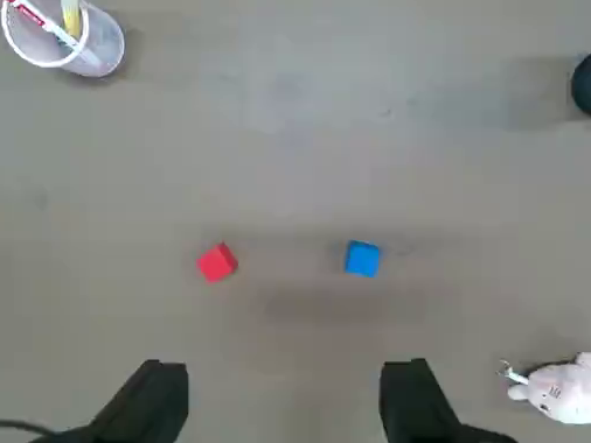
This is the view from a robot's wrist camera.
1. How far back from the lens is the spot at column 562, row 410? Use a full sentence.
The distance between the camera and the spot at column 562, row 410 comes out to 55.7 centimeters.
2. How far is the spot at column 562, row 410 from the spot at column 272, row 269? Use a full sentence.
The spot at column 562, row 410 and the spot at column 272, row 269 sit about 41.6 centimeters from each other.
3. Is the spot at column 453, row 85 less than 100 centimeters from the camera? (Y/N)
Y
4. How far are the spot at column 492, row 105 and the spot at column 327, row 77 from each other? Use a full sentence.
From the spot at column 492, row 105 to the spot at column 327, row 77 it is 20.9 centimeters.
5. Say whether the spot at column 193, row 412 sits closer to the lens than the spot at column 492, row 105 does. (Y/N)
N
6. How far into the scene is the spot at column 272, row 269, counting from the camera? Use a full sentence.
The spot at column 272, row 269 lies at roughly 60.5 centimeters from the camera.
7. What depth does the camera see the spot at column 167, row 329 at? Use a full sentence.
The range from the camera to the spot at column 167, row 329 is 62.8 centimeters.
